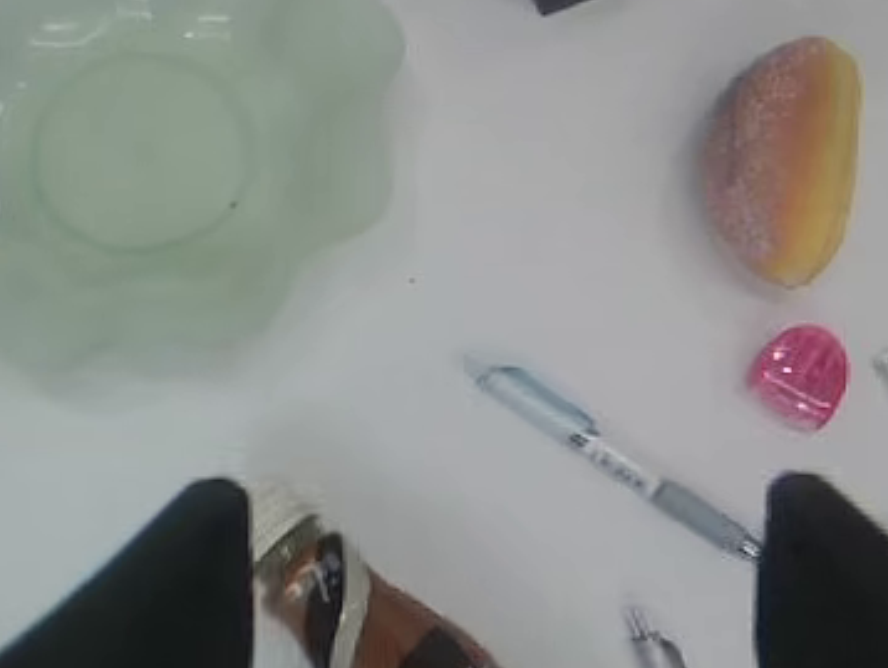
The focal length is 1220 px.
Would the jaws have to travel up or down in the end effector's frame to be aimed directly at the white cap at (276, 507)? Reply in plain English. In the tool frame, pointing straight at the white cap at (276, 507) requires the gripper to move down.
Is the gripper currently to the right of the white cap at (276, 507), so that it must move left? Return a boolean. True
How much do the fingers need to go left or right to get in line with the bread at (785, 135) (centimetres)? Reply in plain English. Taken left-right from the claw, the bread at (785, 135) is located 11.8 cm to the right.
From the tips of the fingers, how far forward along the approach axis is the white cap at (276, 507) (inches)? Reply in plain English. The fingertips would come level with the white cap at (276, 507) after a forward move of 11.1 in.
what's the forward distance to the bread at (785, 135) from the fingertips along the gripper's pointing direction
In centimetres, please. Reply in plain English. Looking down the gripper's axis, the fingertips are behind the bread at (785, 135) by 38.5 cm.
